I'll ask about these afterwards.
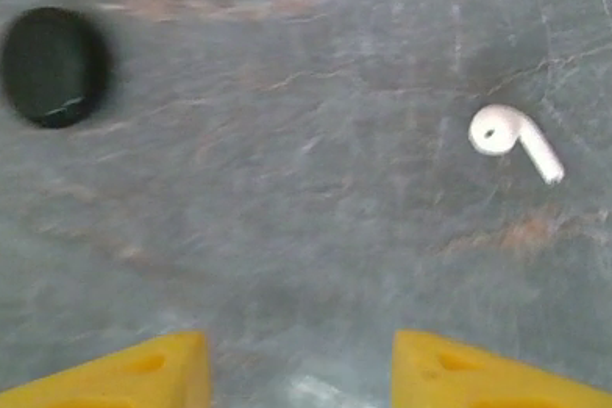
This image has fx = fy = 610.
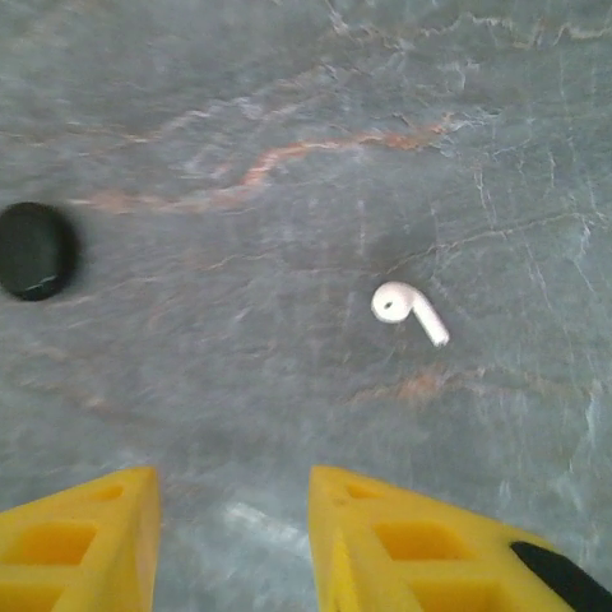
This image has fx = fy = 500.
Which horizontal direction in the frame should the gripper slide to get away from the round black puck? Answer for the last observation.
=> right
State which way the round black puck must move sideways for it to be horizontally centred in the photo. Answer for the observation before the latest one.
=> right
